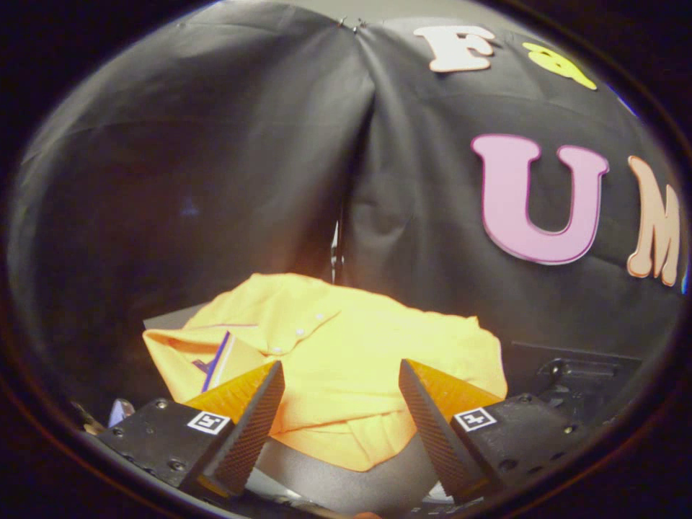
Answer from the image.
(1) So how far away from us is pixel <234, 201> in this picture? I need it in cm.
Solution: 35.3 cm.
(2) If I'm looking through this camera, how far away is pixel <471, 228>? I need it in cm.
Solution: 38.0 cm.
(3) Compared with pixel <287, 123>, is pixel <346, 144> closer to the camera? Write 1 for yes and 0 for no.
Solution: 0
